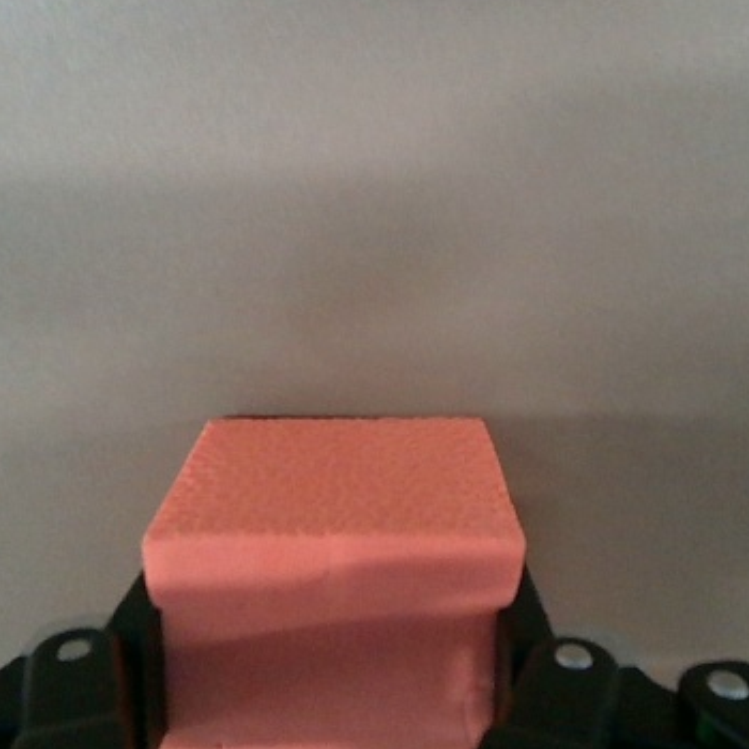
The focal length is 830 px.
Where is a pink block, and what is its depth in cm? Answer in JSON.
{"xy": [332, 559], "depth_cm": 12.4}
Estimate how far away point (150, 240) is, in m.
0.167
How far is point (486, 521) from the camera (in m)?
0.130
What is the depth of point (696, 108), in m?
0.155
